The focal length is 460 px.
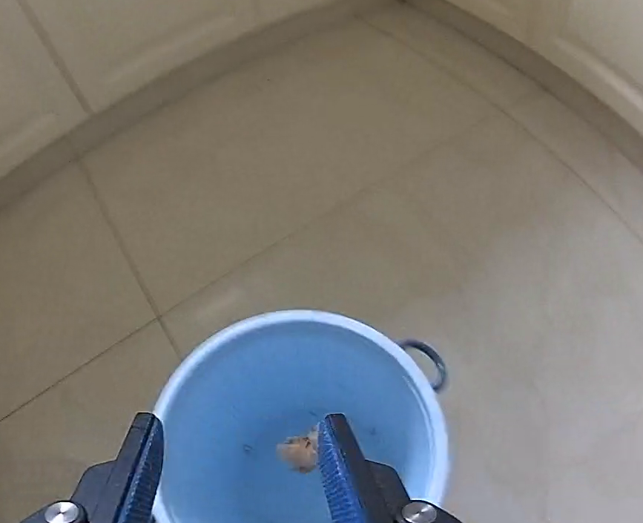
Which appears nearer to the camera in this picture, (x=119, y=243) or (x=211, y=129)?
(x=119, y=243)

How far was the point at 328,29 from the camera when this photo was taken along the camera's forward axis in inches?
41.87

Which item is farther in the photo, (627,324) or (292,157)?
(292,157)

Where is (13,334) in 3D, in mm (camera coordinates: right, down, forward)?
(-553, 125, 687)

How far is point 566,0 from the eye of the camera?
0.71 m

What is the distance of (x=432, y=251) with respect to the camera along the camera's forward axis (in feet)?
2.34

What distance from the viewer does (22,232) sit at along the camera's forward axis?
0.81 m

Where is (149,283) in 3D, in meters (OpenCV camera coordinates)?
(-0.284, 0.033, 0.723)

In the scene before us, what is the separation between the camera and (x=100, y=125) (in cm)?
89.3

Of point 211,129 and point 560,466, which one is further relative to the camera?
point 211,129

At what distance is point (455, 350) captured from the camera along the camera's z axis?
0.62 meters

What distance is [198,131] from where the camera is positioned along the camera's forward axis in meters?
0.90

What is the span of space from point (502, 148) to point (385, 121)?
9.25 inches

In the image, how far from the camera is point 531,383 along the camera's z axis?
58.8cm

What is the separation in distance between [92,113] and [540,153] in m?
0.92

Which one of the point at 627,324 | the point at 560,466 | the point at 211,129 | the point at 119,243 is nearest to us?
the point at 560,466

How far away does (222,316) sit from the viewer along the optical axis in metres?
0.68

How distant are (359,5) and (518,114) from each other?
50.7cm

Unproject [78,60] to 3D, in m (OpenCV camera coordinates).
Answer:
(-0.455, -0.415, 0.753)

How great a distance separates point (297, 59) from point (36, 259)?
28.35 inches

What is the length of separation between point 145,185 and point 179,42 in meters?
0.33

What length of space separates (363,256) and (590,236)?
414 mm

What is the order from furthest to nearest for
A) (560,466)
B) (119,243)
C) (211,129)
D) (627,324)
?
(211,129), (119,243), (627,324), (560,466)
